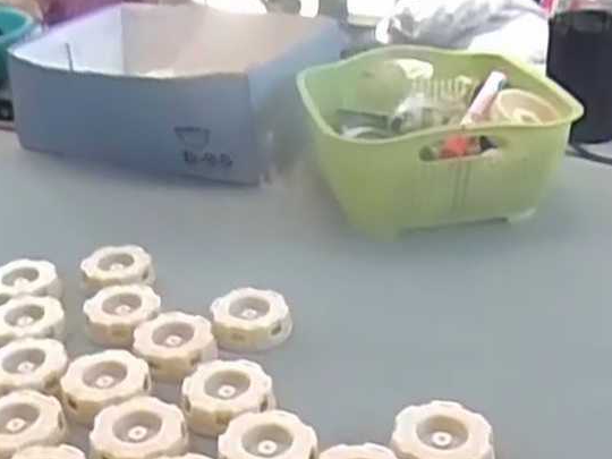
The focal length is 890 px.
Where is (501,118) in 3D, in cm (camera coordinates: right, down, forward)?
(17.2, -9.8, 80.1)

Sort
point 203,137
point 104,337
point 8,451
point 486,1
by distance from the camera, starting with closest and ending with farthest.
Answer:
point 8,451 < point 104,337 < point 203,137 < point 486,1

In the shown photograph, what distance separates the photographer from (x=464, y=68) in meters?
0.973

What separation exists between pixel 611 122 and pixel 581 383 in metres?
0.604

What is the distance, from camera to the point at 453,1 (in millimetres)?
1911

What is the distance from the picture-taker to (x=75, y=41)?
3.772 feet

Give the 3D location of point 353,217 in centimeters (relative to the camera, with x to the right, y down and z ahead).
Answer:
(4.4, -1.2, 85.3)

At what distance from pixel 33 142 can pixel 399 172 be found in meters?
0.475

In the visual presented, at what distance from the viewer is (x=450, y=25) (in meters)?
1.876

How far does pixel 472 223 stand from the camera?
0.843 meters

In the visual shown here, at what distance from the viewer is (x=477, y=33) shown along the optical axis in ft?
6.229

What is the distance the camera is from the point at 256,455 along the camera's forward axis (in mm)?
555

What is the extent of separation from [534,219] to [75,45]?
2.101ft

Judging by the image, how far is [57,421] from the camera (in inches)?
22.92

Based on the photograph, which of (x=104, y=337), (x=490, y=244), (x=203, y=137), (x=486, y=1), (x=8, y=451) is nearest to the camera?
(x=8, y=451)

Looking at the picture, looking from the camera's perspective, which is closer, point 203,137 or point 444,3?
point 203,137

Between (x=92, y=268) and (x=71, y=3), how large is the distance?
1106 mm

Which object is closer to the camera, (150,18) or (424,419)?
(424,419)

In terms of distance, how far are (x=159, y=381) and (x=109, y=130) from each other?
42.3cm

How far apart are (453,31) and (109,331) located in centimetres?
138.1

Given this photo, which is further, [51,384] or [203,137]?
[203,137]

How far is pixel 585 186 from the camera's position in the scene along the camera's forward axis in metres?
0.894

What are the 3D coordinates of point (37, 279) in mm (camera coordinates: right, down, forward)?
(-228, 42, 749)
